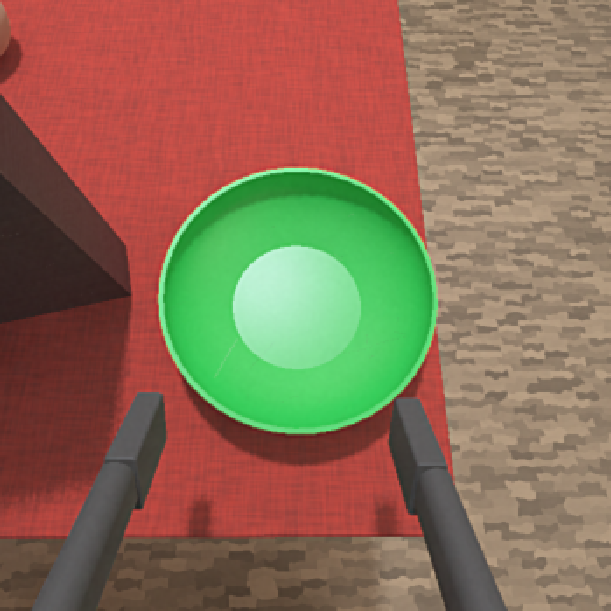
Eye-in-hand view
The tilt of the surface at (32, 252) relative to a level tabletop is 90 deg.
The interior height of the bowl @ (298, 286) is 35 mm.
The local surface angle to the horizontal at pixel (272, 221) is 31 deg.
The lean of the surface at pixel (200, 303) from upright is 56 deg.
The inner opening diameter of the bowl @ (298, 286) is 144 mm.
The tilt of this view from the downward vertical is 16 deg.
